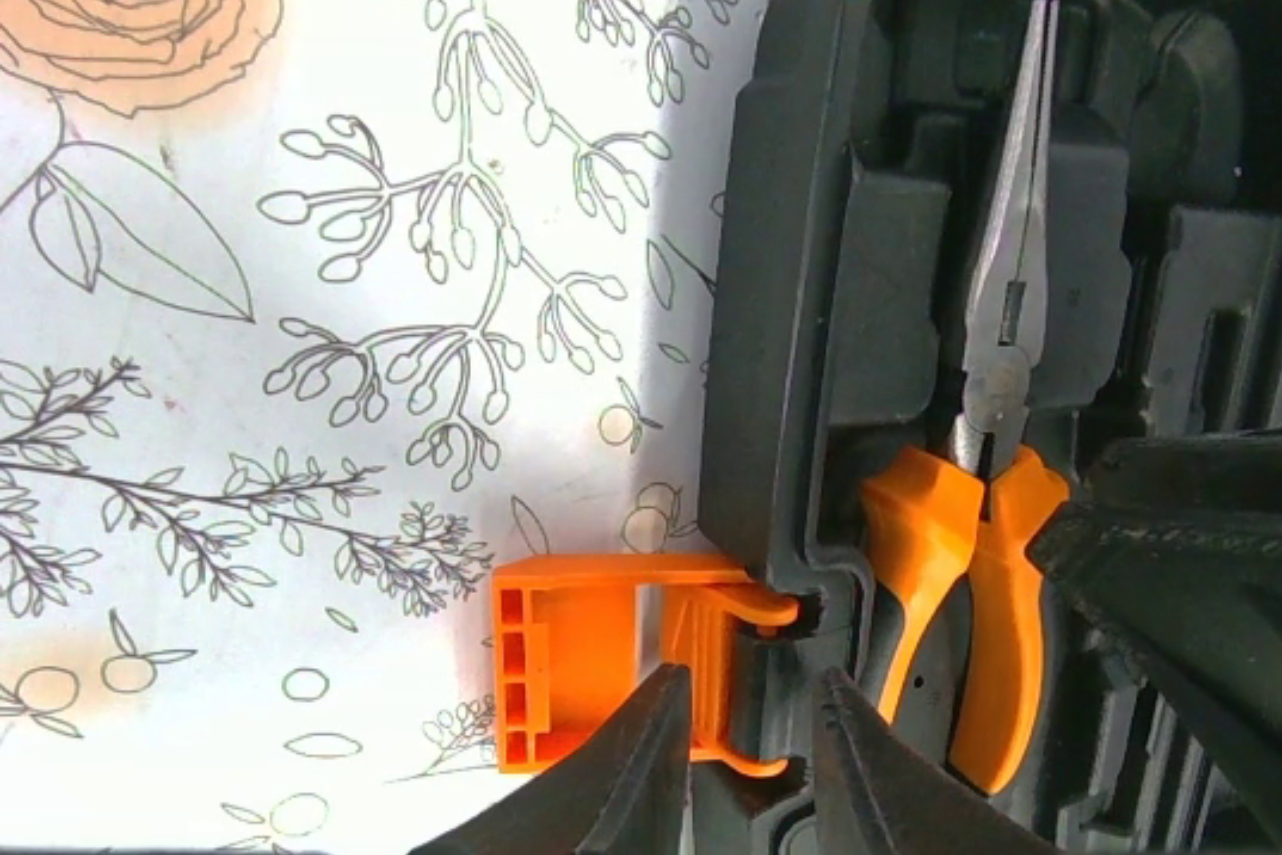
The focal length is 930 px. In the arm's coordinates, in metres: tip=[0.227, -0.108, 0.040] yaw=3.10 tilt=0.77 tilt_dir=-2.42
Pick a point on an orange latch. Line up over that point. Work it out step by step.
Orange latch: pixel (564, 607)
Going straight down, the gripper lands at: (738, 679)
Gap right in the picture ≈ -0.019 m
Gap up in the picture ≈ 0.009 m
Picture right, in the arm's axes = (cos(yaw), sin(yaw)) = (cos(3.10), sin(3.10)) = (-0.999, 0.042)
Picture up, in the arm's axes = (-sin(yaw), cos(yaw)) = (-0.042, -0.999)
Move = gap right × picture right + gap up × picture up = -0.019 × (-0.999, 0.042) + 0.009 × (-0.042, -0.999) = (0.019, -0.010) m
Target = tip + move = (0.227, -0.108) + (0.019, -0.010) = (0.246, -0.118) m
Distance to move = √(0.019² + (-0.010)²) = 0.021 m
Lined up already (within 0.02 m)? 0.021 ≥ 0.02, so no
